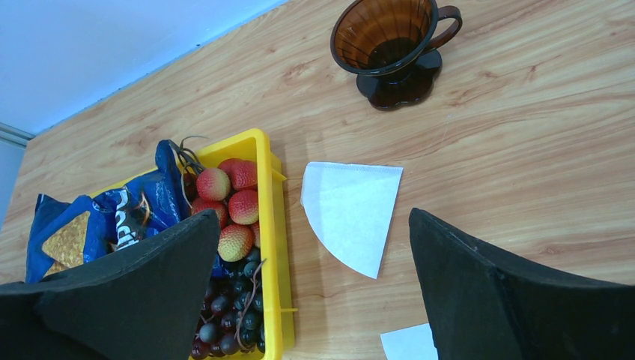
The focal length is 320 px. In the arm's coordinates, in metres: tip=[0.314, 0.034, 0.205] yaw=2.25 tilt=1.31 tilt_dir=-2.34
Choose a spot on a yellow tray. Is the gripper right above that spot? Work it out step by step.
Yellow tray: at (245, 146)
Where the gripper would land: (395, 269)
Gap right in the image: about -0.149 m
Gap up in the image: about 0.142 m
Image right, in the arm's axes = (cos(yaw), sin(yaw)) = (cos(2.25), sin(2.25)) = (-0.628, 0.778)
Image up, in the arm's axes = (-sin(yaw), cos(yaw)) = (-0.778, -0.628)
Move = gap right * image right + gap up * image up = -0.149 * (-0.628, 0.778) + 0.142 * (-0.778, -0.628) = (-0.017, -0.205) m
New position = tip + move = (0.314, 0.034) + (-0.017, -0.205) = (0.297, -0.171) m
Distance to move = sqrt((-0.017)^2 + (-0.205)^2) = 0.206 m
Lined up (within 0.02 m)? 0.206 >= 0.02, so no
